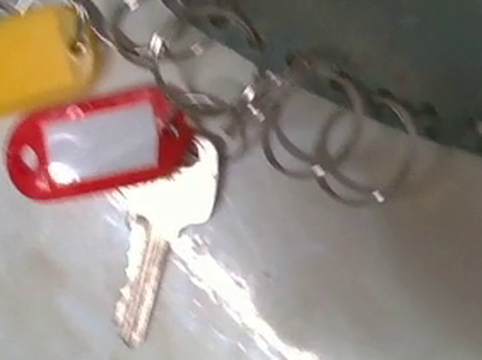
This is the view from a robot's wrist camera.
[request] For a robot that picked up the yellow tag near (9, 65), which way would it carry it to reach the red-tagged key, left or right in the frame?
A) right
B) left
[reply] A
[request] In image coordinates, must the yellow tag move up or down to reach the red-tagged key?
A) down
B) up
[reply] A
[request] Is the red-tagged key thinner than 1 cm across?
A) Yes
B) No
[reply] B
